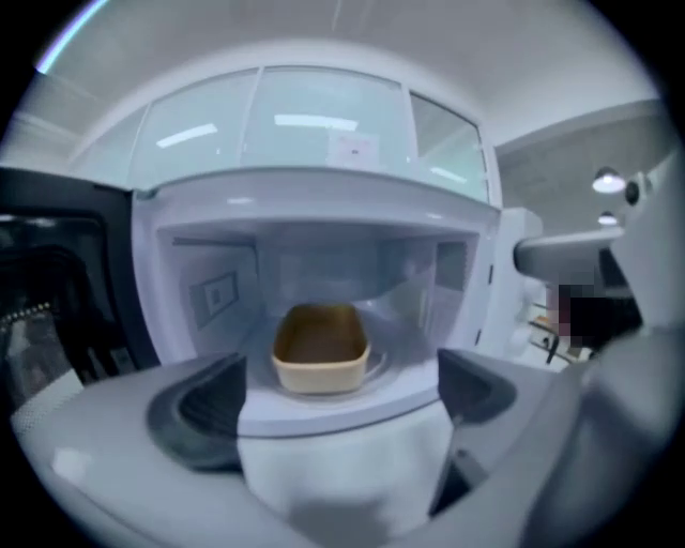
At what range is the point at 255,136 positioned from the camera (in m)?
0.69

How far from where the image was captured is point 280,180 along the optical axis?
8.5cm

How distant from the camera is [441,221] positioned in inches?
4.55

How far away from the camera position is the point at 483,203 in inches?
4.75

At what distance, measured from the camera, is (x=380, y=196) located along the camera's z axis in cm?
10.0

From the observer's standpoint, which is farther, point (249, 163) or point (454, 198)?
point (249, 163)

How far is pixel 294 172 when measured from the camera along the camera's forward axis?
0.279ft

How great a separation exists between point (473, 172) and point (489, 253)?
1687mm

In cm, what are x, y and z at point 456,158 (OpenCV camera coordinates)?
(96.9, -100.5, 104.4)

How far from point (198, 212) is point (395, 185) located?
5.16 inches

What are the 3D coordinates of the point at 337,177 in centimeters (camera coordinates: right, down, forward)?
(-0.4, -6.1, 9.1)

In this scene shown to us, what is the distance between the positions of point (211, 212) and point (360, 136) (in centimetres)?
110.2

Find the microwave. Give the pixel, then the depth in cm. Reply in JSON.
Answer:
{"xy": [311, 204], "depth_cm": 9.3}

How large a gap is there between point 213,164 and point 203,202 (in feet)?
3.51

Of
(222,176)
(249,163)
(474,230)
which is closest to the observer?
(222,176)

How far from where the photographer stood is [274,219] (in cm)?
9.3

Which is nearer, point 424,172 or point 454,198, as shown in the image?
point 454,198

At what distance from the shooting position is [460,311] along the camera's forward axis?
0.517ft
